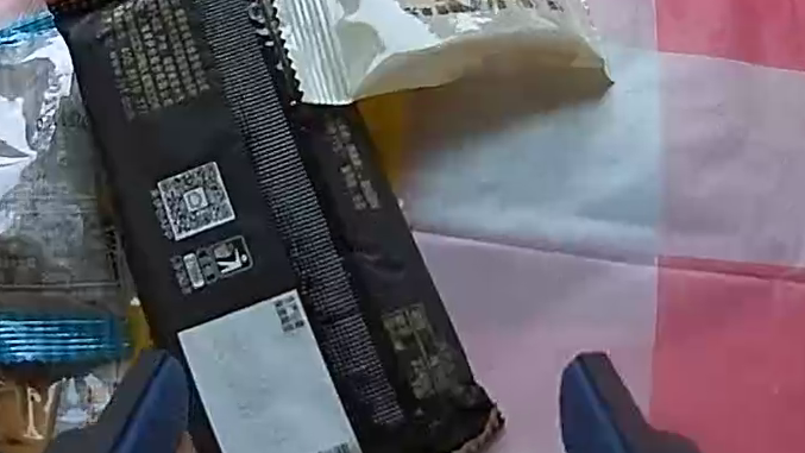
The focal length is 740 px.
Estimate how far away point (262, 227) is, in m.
0.144
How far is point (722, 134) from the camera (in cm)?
16.8
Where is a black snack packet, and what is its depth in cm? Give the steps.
Pixel: (281, 278)
Endpoints: (133, 278), (386, 179)
Size in pixels = sqrt((386 - 133)**2 + (278 - 179)**2) = 272 px
True size ~ 5.6 cm
Depth = focal length * true size / size in pixels = 740 * 5.6 / 272 = 15.2 cm
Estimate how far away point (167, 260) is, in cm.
14.2
